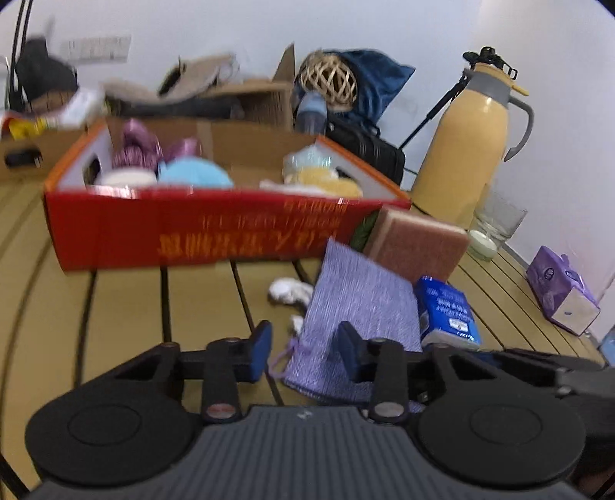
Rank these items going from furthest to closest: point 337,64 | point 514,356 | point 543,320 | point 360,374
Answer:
1. point 337,64
2. point 543,320
3. point 514,356
4. point 360,374

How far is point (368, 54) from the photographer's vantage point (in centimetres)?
74.9

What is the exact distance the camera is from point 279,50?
2.528ft

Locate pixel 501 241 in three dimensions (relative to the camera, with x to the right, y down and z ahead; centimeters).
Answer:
(31.2, -2.4, 38.4)

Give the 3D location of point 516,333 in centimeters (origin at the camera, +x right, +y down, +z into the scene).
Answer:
(24.7, 9.0, 26.3)

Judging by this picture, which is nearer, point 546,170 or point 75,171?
point 75,171

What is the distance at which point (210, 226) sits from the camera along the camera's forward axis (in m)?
0.202

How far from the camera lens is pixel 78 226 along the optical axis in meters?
0.153

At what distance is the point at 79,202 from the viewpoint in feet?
0.472

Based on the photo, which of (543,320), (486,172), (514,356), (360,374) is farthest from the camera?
(486,172)

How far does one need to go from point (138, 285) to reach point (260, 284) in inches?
3.81

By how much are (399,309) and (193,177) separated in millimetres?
229

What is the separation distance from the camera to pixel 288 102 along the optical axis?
0.559m

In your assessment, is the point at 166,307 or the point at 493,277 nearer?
the point at 166,307

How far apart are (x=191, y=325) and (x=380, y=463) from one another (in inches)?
6.28

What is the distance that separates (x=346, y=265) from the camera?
0.209m

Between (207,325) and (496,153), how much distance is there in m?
0.500

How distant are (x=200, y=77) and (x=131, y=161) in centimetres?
31.2

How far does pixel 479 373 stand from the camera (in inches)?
2.95

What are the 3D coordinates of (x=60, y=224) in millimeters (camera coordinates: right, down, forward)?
(-172, -23, 144)

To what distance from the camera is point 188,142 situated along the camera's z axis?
1.036 ft

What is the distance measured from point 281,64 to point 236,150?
414 mm

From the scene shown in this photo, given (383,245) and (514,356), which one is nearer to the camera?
(514,356)
